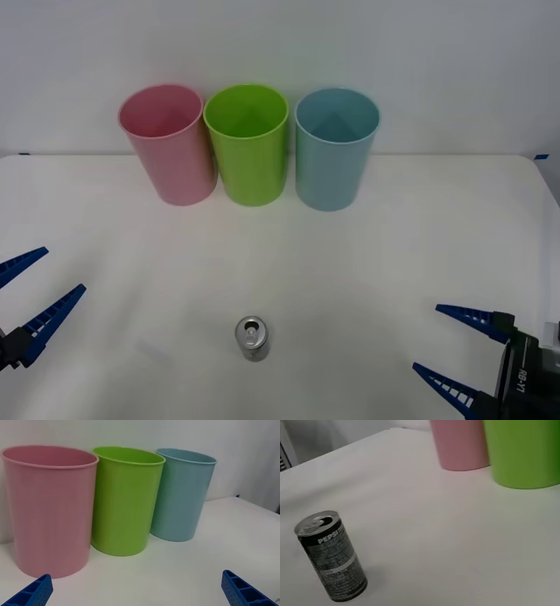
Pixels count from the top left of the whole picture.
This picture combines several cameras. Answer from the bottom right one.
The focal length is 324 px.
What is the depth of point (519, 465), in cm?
51.5
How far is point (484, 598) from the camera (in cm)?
34.7
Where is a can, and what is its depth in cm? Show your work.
Pixel: (332, 555)
Edges: (312, 515), (353, 598)
Size in the image = √((353 - 312)² + (598 - 515)²) = 93 px
Actual size ≈ 11.2 cm
Depth = focal length · actual size / size in the image = 324 · 11.2 / 93 = 39.0 cm
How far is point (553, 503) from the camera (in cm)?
47.6
